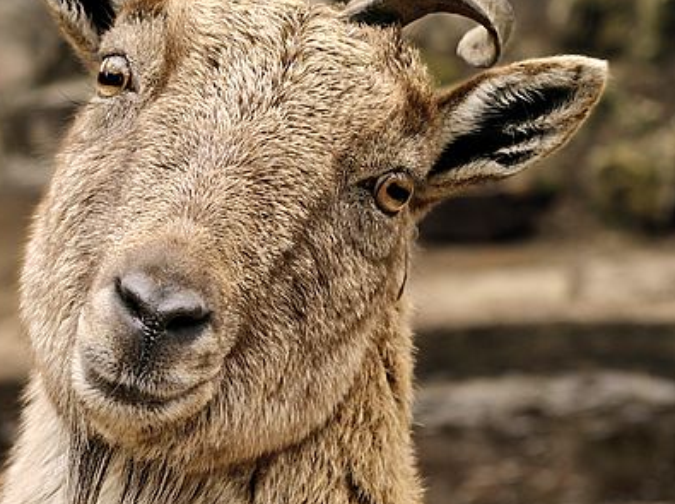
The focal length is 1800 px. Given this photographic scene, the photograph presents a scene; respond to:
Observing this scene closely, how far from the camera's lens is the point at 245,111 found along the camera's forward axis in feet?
11.1

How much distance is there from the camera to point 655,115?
9.15 m

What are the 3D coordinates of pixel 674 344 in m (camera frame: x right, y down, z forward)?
(1.37, 0.38, 7.37)

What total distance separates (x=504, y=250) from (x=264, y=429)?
5603mm

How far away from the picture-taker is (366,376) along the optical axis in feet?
11.6

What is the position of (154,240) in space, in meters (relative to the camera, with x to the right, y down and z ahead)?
(-0.32, -0.02, 3.14)

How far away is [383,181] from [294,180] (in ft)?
0.68

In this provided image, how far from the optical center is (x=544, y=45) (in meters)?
9.55

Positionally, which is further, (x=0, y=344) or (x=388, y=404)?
(x=0, y=344)

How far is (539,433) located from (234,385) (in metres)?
4.01

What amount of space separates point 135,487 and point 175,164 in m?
0.61

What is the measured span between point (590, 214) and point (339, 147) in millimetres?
5789

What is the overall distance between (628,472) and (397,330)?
3.31m

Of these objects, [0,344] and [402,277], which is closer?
[402,277]

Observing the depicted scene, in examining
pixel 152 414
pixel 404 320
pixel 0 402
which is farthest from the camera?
pixel 0 402

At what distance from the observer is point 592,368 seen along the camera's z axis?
24.5 ft

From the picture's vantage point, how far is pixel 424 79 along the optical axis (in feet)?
11.8

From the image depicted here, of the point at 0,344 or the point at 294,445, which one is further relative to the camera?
the point at 0,344

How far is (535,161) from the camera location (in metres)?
3.54

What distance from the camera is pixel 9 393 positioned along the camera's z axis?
6.71 metres

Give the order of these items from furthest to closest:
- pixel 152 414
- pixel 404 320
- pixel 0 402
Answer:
pixel 0 402 > pixel 404 320 > pixel 152 414

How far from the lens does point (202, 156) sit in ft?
11.0

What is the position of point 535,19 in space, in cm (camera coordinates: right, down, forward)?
(105, -123, 960)
